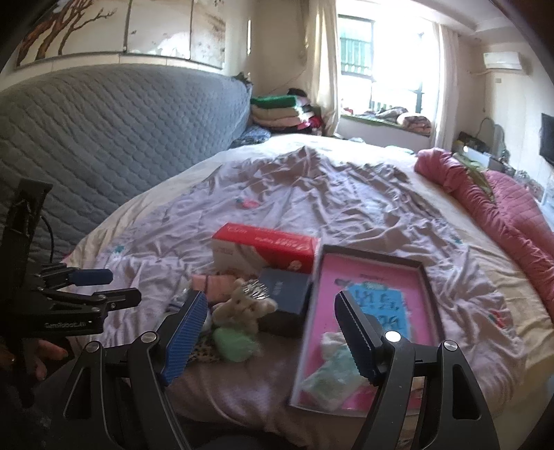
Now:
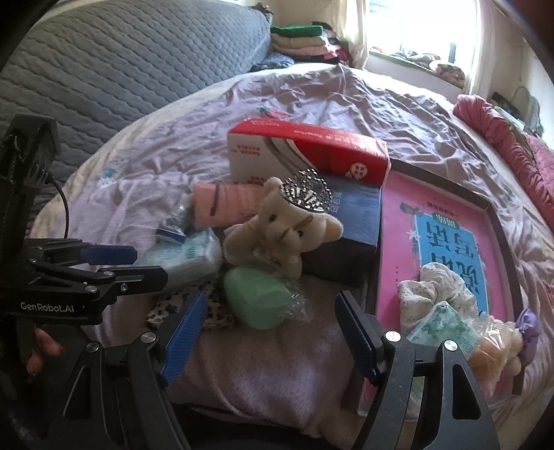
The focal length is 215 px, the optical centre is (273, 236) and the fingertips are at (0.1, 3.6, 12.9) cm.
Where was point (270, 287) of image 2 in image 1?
[239, 337]
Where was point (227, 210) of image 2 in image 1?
[213, 292]
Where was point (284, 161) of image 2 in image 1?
[248, 259]
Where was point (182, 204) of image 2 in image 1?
[184, 287]
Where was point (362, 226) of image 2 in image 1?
[292, 302]
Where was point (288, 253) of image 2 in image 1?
[249, 319]
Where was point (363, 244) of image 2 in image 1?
[291, 313]
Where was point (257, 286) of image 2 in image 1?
[232, 336]
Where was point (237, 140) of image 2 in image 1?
[218, 244]
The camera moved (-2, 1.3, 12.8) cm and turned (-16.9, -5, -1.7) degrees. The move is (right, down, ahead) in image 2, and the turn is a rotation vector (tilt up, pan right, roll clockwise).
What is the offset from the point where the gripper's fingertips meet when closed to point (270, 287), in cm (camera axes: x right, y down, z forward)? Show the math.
Match in image 1: (239, 337)
Lens distortion: too large to triangulate
Estimated depth ≈ 14.3 cm
Right of the camera = (x - centre x) * depth / focal length = (270 - 273) * 14.3 / 215 = -0.2 cm
Down from the camera = (y - centre y) * depth / focal length = (287 - 236) * 14.3 / 215 = 3.4 cm
From the fingertips = (right, down, depth) - fingertips = (-0.2, 3.4, 14.3) - (0.1, 3.6, 12.9) = (-0.3, -0.2, 1.4) cm
Between the fingers? maybe
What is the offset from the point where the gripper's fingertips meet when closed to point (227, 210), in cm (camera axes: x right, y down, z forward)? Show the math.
Match in image 1: (213, 292)
Lens distortion: too large to triangulate
Estimated depth ≈ 19.9 cm
Right of the camera = (x - centre x) * depth / focal length = (227 - 273) * 19.9 / 215 = -4.3 cm
Down from the camera = (y - centre y) * depth / focal length = (210 - 236) * 19.9 / 215 = -2.4 cm
From the fingertips = (right, down, depth) - fingertips = (-4.3, -2.4, 19.9) - (0.1, 3.6, 12.9) = (-4.4, -6.0, 7.0) cm
Between the fingers? no
